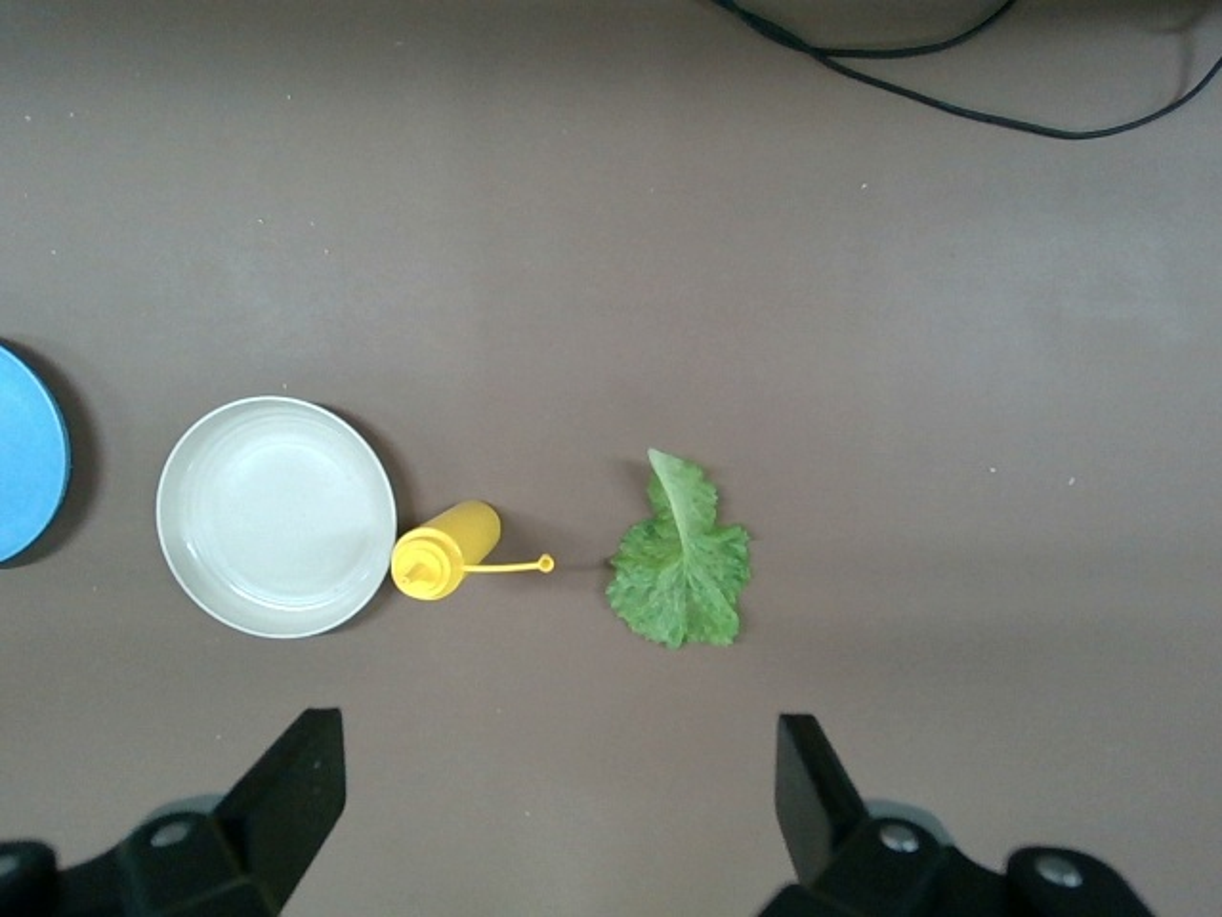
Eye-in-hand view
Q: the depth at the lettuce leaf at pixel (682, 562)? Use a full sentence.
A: The z-distance from the camera to the lettuce leaf at pixel (682, 562) is 593 millimeters.
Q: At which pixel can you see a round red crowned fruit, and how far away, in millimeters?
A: I don't see a round red crowned fruit.
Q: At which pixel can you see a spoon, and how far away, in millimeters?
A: No spoon in view, so I can't say.
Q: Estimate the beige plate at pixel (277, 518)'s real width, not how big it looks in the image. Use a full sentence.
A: The estimated width of the beige plate at pixel (277, 518) is 198 millimeters.
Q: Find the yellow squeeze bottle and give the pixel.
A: (443, 554)
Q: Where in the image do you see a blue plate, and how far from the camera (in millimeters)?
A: (23, 457), 606 millimeters
